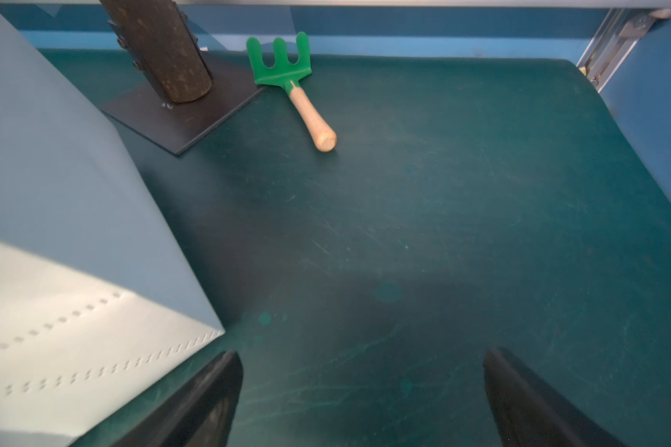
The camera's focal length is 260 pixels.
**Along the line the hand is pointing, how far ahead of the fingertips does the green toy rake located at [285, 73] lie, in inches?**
12.0

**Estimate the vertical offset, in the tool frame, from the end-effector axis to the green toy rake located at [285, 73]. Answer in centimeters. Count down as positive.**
-9.6

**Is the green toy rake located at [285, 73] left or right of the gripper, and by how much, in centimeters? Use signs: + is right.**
-9.6

